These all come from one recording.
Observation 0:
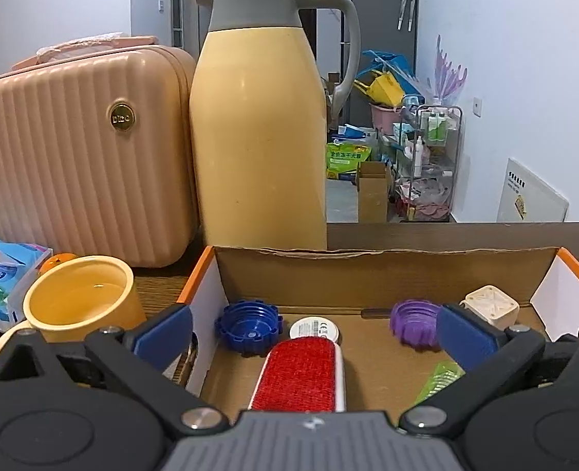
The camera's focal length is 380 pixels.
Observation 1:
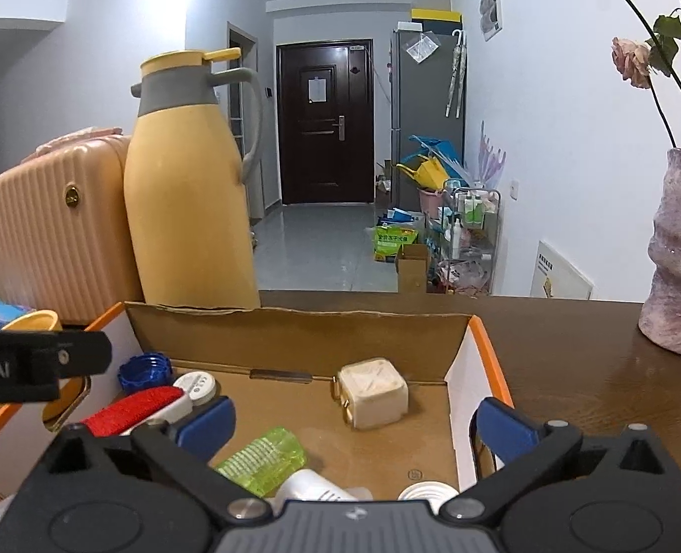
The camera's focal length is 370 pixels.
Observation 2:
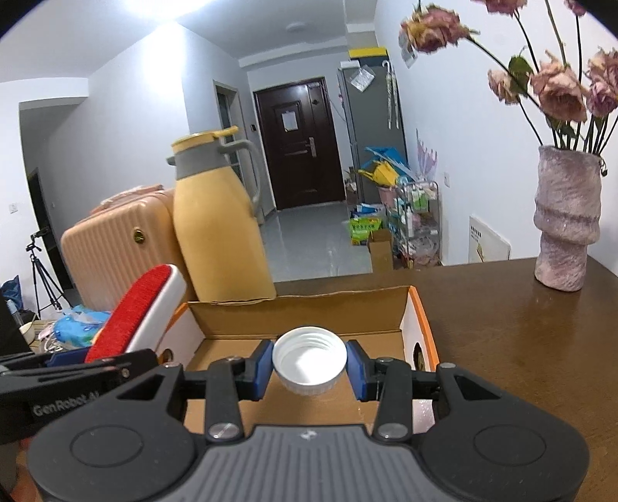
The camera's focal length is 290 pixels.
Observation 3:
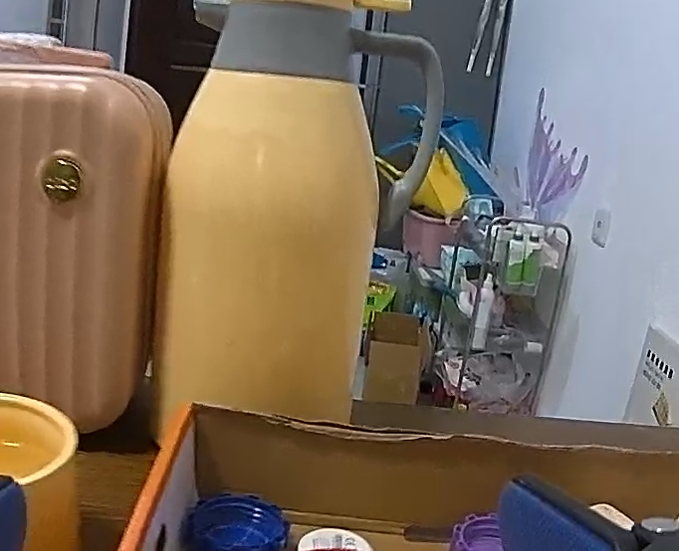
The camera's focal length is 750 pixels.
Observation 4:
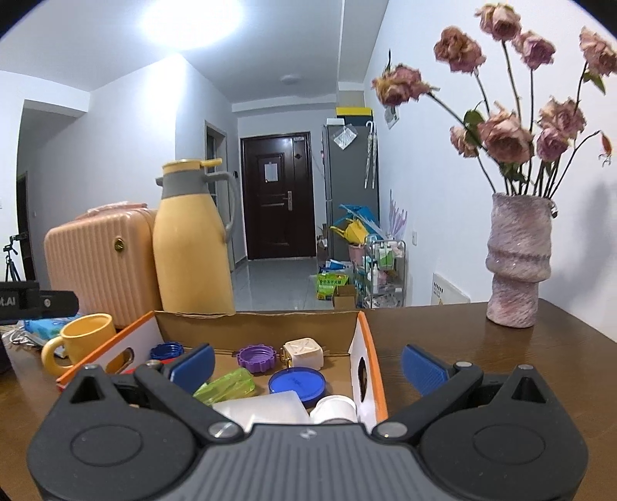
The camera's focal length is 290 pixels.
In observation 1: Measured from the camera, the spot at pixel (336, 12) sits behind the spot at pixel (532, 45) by 2.511 m.
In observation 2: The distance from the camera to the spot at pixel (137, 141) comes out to 2.335 m.
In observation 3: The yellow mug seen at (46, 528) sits 0.304 m from the camera.
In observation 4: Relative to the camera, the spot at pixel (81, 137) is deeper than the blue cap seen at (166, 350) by 1.922 m.
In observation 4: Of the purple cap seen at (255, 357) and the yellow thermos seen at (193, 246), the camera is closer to the purple cap.
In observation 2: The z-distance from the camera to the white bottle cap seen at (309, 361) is 0.135 m.
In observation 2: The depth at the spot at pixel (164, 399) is 0.066 m.
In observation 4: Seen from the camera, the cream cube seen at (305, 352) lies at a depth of 0.357 m.
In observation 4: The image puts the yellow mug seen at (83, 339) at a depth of 0.307 m.
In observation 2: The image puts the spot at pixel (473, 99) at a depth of 0.932 m.
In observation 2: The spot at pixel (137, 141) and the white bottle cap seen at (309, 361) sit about 3.189 m from each other.
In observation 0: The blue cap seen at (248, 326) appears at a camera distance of 0.310 m.
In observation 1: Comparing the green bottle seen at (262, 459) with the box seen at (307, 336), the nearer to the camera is the green bottle.
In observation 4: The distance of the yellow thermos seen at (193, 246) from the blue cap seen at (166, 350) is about 0.175 m.
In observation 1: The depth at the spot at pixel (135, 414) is 0.208 m.
